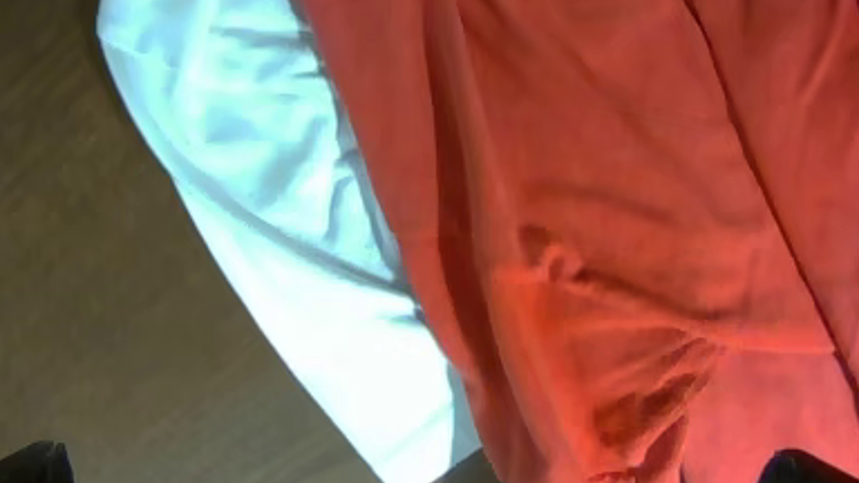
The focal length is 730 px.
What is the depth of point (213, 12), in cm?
25.6
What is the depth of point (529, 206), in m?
0.261
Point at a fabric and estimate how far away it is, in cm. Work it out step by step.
Location: (224, 86)
Edges: (186, 205), (342, 114)
Size in pixels = sqrt((342 - 186)**2 + (205 - 114)**2) = 181 px
True size ~ 6.9 cm
Distance = focal length * true size / size in pixels = 730 * 6.9 / 181 = 27.8 cm
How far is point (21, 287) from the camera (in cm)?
28.9
